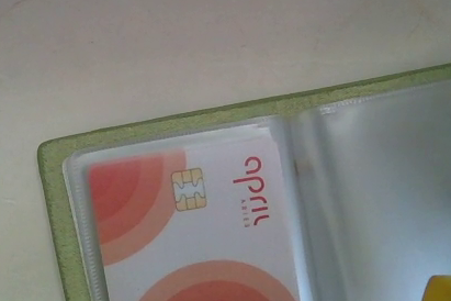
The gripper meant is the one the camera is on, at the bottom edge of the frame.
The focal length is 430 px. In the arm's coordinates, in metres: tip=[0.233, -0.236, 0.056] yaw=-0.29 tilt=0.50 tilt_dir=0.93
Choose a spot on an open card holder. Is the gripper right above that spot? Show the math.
Open card holder: pixel (59, 240)
Spot straight below the gripper: (184, 263)
Error right in the picture ~ -0.036 m
Error up in the picture ~ 0.007 m
Picture right, in the arm's axes = (cos(yaw), sin(yaw)) = (cos(-0.29), sin(-0.29)) = (0.958, -0.286)
Picture up, in the arm's axes = (-sin(yaw), cos(yaw)) = (0.286, 0.958)
Move = error right * picture right + error up * picture up = -0.036 * (0.958, -0.286) + 0.007 * (0.286, 0.958) = (-0.032, 0.017) m
Target = tip + move = (0.233, -0.236) + (-0.032, 0.017) = (0.201, -0.219) m
Distance to move = sqrt((-0.032)**2 + 0.017**2) = 0.036 m
Lined up (within 0.02 m)? 0.036 >= 0.02, so no
